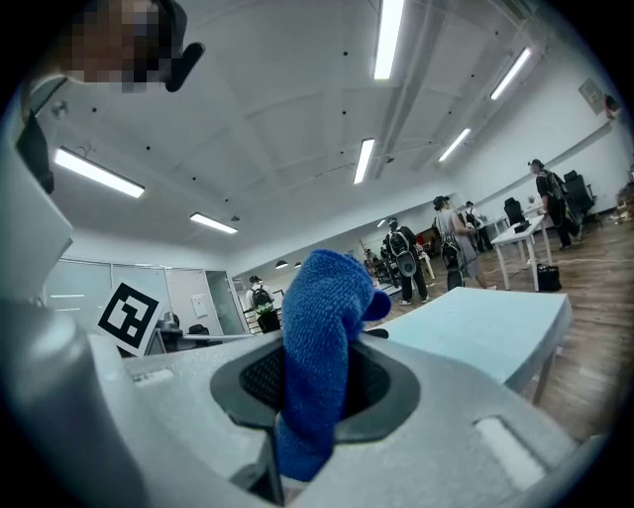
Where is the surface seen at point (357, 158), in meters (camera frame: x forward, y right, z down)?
(3.325, 0.955, -2.468)

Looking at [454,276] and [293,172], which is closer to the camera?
[454,276]

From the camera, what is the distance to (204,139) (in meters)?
1.674

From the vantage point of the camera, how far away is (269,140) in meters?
2.258

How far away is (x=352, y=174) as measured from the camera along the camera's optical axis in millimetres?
3896

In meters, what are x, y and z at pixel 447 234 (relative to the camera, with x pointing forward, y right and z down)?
(1.757, 1.837, -0.311)

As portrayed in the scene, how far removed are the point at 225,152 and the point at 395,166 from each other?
449.3 cm

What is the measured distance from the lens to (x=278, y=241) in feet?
14.017

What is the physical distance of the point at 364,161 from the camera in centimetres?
232.7

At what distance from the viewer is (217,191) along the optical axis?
112.32 inches

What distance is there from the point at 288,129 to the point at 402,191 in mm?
3785

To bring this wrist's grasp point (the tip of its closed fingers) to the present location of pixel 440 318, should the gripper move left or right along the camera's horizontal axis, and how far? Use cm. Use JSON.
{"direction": "right", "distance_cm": 68.2}

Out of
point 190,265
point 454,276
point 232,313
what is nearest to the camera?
point 454,276

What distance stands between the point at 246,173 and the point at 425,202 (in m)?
5.177

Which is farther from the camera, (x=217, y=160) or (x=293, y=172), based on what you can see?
(x=293, y=172)

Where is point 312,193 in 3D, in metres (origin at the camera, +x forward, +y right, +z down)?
(4.288, -0.198, -1.865)

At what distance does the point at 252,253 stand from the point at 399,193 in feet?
16.176

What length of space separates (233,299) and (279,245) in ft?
7.021

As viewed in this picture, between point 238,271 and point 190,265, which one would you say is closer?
point 190,265

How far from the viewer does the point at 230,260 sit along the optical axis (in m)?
4.323

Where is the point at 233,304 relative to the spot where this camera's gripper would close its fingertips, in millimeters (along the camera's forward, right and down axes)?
(3903, -2555, 1373)

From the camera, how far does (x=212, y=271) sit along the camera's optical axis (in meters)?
3.616

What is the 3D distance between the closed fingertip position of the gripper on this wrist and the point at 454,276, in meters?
2.582

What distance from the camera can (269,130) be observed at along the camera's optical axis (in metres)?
2.062

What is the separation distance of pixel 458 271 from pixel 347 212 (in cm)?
318.1

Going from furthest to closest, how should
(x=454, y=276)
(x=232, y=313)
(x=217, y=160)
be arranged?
(x=232, y=313)
(x=217, y=160)
(x=454, y=276)

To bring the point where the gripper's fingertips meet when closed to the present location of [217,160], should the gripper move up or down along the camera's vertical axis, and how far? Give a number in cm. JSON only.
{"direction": "up", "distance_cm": 181.6}
